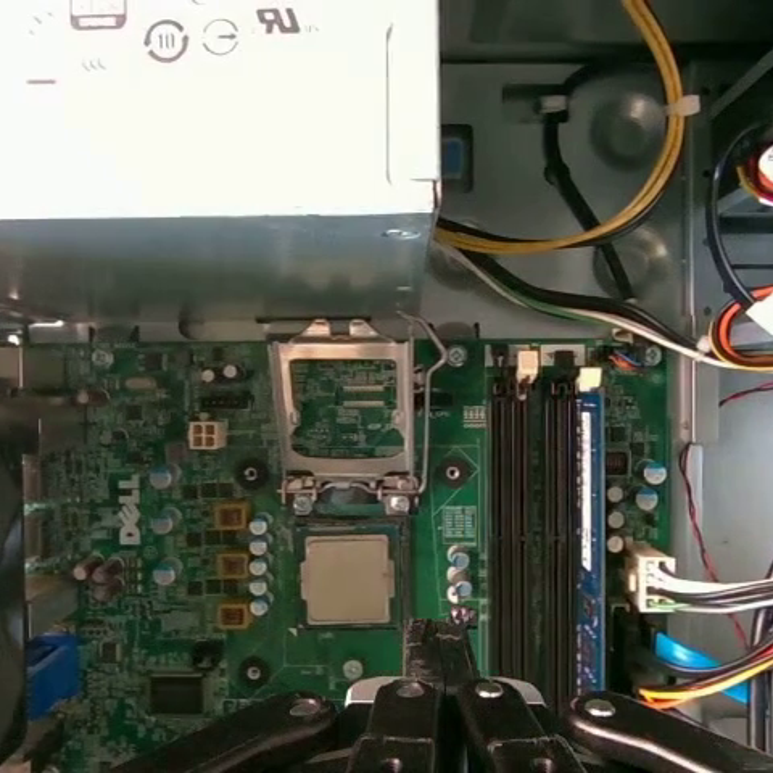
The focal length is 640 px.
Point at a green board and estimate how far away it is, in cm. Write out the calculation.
Location: (139, 635)
Opposite edges: (43, 558), (486, 553)
Span in pixels = √((486 - 43)² + (558 - 553)²) = 443 px
Actual span ≈ 16.6 cm
Distance = focal length · actual span / span in pixels = 640 · 16.6 / 443 = 24.0 cm
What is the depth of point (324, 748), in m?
0.095
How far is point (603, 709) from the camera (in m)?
0.103
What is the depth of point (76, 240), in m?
0.112
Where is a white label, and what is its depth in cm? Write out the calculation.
Location: (129, 500)
Opposite edges: (128, 479), (128, 545)
Span in pixels = 545 - 479 = 66 px
Actual span ≈ 2.5 cm
Distance = focal length · actual span / span in pixels = 640 · 2.5 / 66 = 24.2 cm
